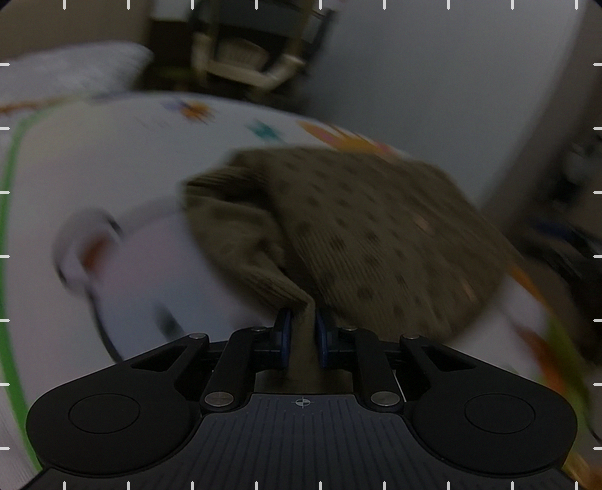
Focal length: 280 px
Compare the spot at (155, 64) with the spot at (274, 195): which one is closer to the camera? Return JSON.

{"estimate": "spot at (274, 195)"}

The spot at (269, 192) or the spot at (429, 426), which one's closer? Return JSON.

{"estimate": "spot at (429, 426)"}

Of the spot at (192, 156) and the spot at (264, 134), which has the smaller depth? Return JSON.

{"estimate": "spot at (192, 156)"}

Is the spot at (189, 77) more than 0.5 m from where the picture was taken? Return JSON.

{"estimate": true}

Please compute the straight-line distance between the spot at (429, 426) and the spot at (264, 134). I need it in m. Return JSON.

{"estimate_m": 0.370}

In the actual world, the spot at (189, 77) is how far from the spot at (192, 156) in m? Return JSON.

{"estimate_m": 1.292}

